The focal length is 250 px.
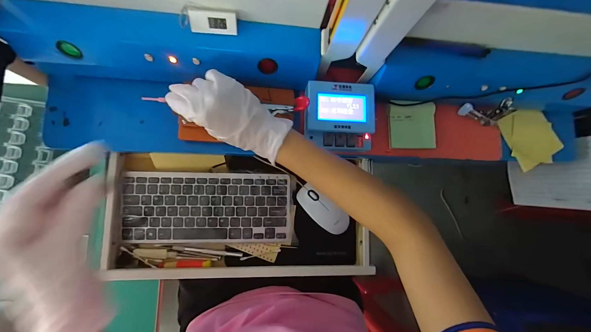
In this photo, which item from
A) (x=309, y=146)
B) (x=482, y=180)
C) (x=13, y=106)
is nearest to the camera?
(x=309, y=146)

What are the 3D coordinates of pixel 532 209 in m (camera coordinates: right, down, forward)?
(0.737, 0.136, 0.783)

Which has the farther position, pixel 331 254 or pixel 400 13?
pixel 331 254

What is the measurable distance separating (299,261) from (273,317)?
0.111m

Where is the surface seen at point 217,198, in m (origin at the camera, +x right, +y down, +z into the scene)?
(-0.134, 0.055, 0.432)

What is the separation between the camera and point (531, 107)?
0.412 metres

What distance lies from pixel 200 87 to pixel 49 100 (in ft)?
0.875

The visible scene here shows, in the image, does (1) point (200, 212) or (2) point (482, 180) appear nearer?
(1) point (200, 212)

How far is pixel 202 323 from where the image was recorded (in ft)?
1.336

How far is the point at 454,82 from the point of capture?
37.4cm

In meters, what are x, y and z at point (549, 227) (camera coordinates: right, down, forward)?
(0.767, 0.185, 0.760)

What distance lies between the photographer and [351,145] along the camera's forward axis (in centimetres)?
37.7

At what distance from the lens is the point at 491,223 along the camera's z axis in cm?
105.1

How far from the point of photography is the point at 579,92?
37.7 centimetres

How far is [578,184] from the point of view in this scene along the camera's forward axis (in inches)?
18.23

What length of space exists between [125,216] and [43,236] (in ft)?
0.809

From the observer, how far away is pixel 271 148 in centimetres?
30.4

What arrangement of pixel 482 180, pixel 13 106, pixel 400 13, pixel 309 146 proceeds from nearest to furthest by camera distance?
pixel 400 13 → pixel 309 146 → pixel 13 106 → pixel 482 180

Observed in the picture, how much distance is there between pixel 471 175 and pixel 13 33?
4.119 ft

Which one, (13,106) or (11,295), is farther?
(13,106)

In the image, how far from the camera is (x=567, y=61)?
353 millimetres

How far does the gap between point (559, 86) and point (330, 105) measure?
13.56 inches

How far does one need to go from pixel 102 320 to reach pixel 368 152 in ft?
1.232
